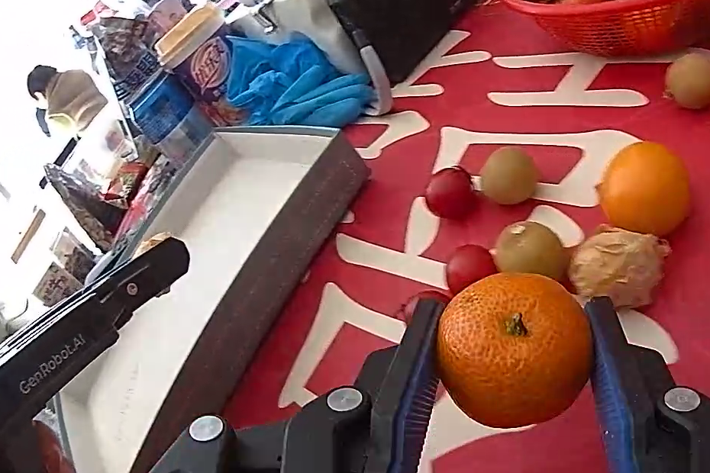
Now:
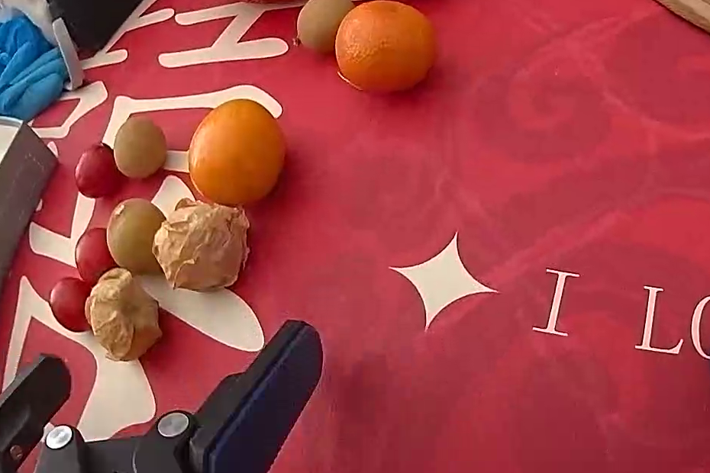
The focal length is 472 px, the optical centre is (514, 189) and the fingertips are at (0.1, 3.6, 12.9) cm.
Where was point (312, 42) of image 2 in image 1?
[684, 97]
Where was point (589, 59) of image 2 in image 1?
out of view
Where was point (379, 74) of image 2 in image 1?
out of view
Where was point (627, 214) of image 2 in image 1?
out of view
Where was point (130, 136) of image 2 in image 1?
[509, 163]
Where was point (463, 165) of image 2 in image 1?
out of view
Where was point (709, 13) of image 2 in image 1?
out of view
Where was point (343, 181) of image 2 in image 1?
out of view
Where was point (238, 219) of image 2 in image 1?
[661, 246]
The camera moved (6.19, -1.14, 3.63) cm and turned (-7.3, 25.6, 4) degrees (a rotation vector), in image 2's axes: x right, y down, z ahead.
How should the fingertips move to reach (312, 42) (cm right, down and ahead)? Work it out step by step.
Same point in image 1: (684, 97)
Lens distortion: too large to triangulate
Depth ≈ 17.3 cm
Right of the camera ≈ -8.2 cm
Down from the camera ≈ -6.0 cm
Offset = (right, down, depth) - fingertips = (-8.2, -6.0, 17.3) - (0.1, 3.6, 12.9) = (-8.3, -9.6, 4.4) cm
Between the fingers? no
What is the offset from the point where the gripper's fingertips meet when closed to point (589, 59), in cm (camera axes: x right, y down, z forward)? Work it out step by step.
Same point in image 1: out of view, so can't triangulate
Depth ≈ 17.2 cm
Right of the camera ≈ 2.9 cm
Down from the camera ≈ -4.9 cm
Offset = (right, down, depth) - fingertips = (2.9, -4.9, 17.2) - (0.1, 3.6, 12.9) = (2.8, -8.5, 4.3) cm
Between the fingers? no
